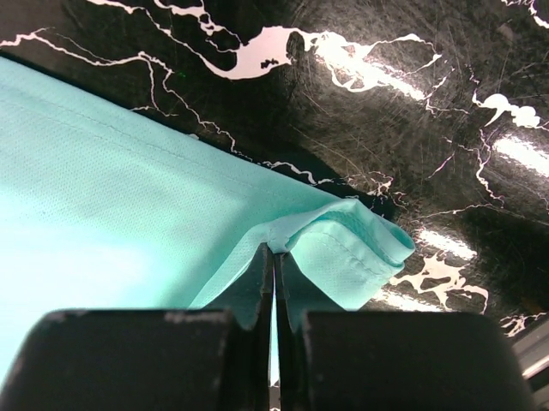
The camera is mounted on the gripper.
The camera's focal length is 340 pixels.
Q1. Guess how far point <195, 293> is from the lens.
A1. 0.198 m

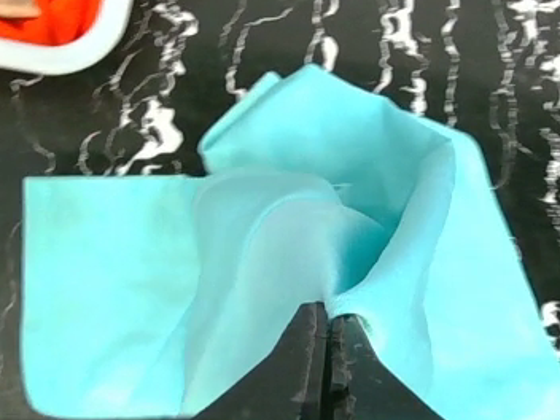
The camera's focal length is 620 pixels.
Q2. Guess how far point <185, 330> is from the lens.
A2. 0.394 m

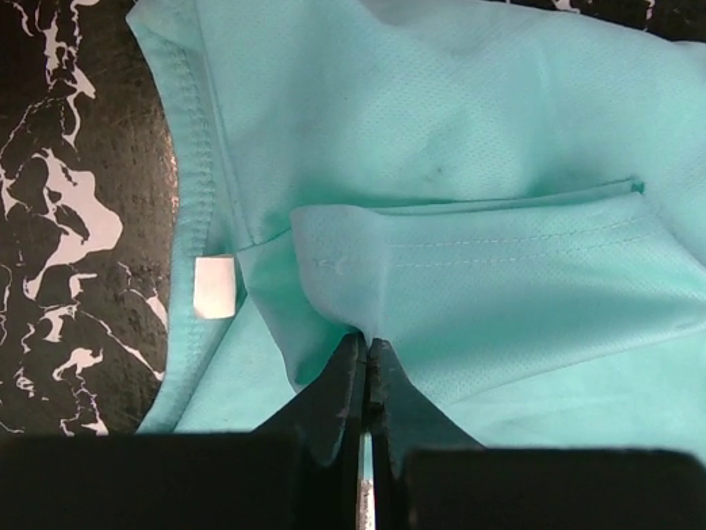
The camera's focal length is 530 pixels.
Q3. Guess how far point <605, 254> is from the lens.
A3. 0.198 m

